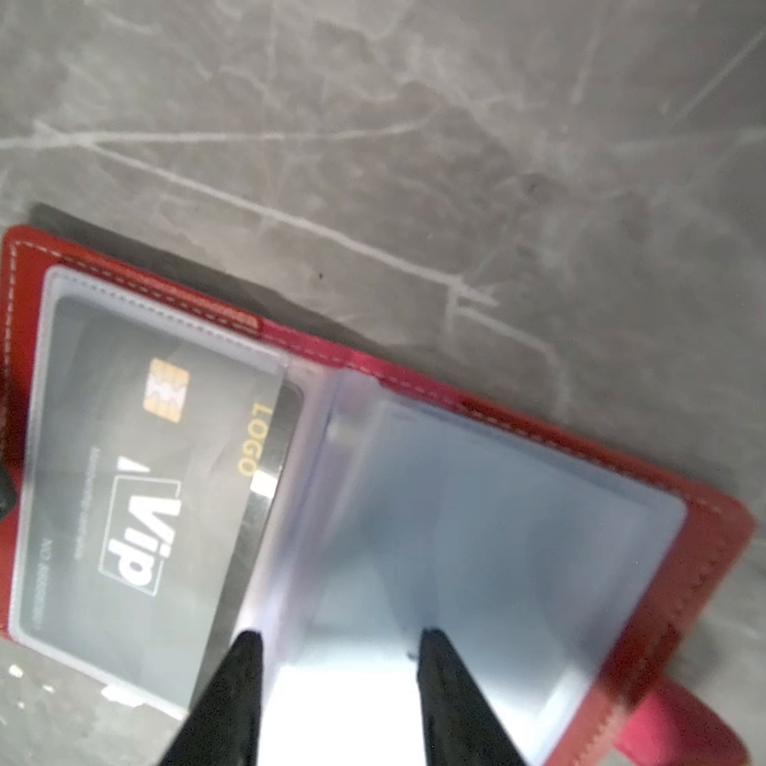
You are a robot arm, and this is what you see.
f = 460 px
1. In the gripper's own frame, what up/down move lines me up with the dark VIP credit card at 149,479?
up: 2.5 cm
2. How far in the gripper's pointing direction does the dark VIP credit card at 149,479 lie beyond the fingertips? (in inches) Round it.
1 inch
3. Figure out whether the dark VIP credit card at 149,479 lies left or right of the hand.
left
